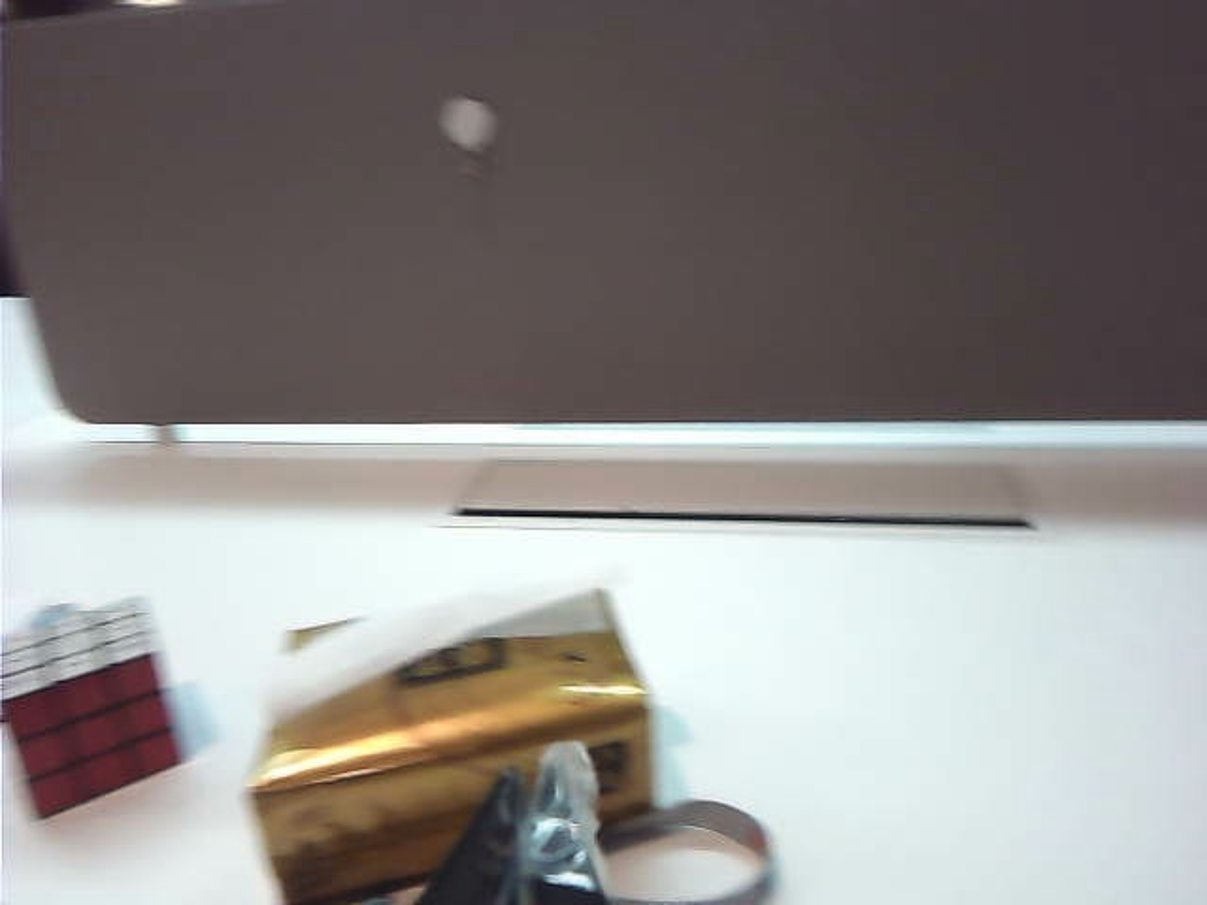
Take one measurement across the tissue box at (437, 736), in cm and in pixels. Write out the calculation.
Real span ≈ 13.3 cm
Edges: (248, 787), (644, 682)
Span in pixels = √((644 − 248)² + (787 − 682)²) = 410 px
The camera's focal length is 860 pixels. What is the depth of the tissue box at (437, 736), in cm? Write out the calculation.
Distance = focal length × real span ÷ span in pixels = 860 × 13.3 ÷ 410 = 27.9 cm
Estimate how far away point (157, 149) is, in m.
0.65
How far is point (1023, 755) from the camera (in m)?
0.34
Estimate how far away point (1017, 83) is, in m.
0.54
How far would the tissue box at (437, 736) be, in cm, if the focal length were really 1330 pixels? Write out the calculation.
Distance = focal length × real span ÷ span in pixels = 1330 × 13.3 ÷ 410 = 43.1 cm
